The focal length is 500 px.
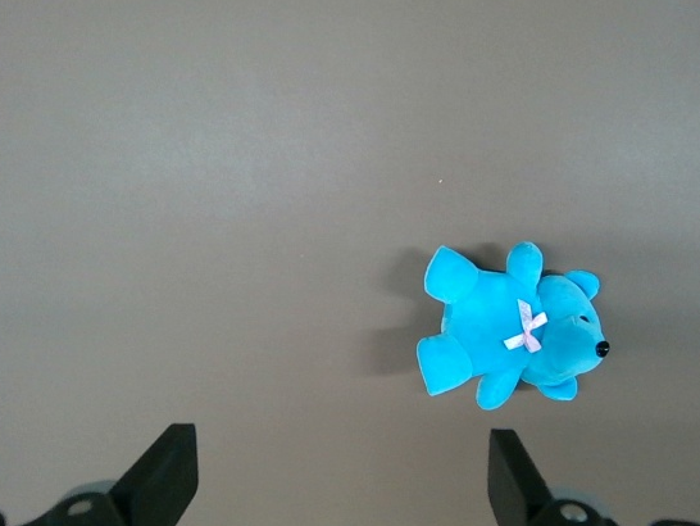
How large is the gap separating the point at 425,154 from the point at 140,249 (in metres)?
0.33

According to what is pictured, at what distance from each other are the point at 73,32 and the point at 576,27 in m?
0.52

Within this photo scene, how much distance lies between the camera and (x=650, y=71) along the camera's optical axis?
489mm

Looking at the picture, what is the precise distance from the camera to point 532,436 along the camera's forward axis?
0.57m

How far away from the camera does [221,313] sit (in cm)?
56.9

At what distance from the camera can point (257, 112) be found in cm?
53.3

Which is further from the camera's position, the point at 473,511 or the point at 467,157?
the point at 473,511

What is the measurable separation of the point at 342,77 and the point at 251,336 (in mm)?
300

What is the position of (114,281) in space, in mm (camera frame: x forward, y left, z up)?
(574, 266, -21)

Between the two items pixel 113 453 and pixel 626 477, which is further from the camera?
pixel 113 453

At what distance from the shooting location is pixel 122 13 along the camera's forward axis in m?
0.53

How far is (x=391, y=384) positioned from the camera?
564mm

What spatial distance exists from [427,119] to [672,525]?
470 millimetres

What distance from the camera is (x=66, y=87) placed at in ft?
1.79

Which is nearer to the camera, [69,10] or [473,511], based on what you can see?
[69,10]

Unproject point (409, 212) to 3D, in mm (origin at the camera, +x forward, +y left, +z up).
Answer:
(533, -64, 54)

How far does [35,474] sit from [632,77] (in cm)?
81.9

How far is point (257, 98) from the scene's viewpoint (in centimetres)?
53.1

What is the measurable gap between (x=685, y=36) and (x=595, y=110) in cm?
10.9

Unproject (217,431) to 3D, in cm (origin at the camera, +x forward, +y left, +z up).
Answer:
(59.3, 15.7, -20.0)

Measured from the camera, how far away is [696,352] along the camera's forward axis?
1.717ft
